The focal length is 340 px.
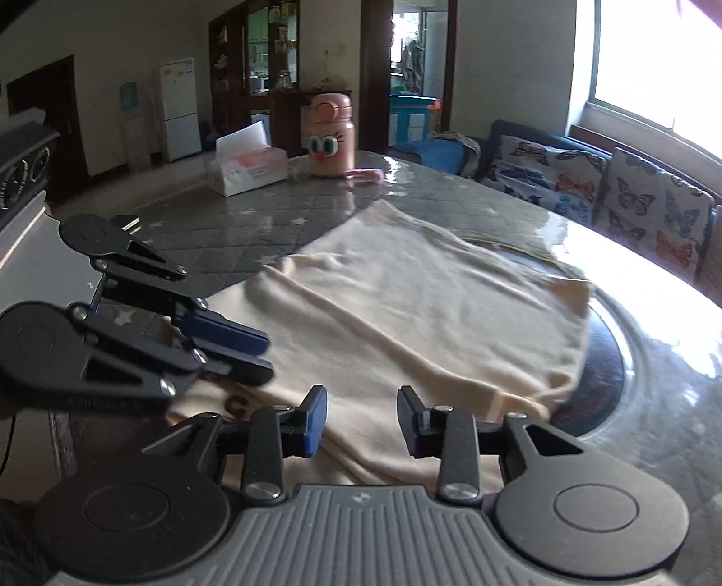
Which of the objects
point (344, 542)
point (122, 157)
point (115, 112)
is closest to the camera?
point (344, 542)

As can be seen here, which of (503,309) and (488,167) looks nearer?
(503,309)

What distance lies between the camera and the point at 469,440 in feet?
0.25

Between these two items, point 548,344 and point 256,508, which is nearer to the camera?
point 256,508

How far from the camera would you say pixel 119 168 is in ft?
11.43

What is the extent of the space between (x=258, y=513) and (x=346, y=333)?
185 millimetres

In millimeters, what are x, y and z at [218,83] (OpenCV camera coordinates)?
(-1997, -3224, 3587)

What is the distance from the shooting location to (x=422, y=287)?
304mm

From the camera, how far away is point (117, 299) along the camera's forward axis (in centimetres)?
14.8

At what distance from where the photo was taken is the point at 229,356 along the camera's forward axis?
16.6 centimetres

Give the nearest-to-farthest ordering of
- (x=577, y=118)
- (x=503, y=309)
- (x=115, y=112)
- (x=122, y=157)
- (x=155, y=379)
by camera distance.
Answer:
(x=155, y=379), (x=503, y=309), (x=577, y=118), (x=115, y=112), (x=122, y=157)

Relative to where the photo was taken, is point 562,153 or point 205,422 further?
point 562,153

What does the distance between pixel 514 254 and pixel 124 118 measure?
505.2 cm

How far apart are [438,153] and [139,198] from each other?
3.00 metres

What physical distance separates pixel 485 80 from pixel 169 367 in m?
2.26

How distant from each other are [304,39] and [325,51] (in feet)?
1.20

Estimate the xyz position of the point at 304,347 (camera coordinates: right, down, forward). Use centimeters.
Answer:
(-3.8, 2.4, 22.4)

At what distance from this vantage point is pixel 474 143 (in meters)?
1.58

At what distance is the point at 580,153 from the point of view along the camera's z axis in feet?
4.23

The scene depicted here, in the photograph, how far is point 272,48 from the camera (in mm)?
2801

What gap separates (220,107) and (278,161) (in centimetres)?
449.2

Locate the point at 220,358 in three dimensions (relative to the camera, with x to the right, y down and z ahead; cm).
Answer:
(-7.3, 2.4, 16.4)

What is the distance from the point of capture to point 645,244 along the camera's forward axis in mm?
1123
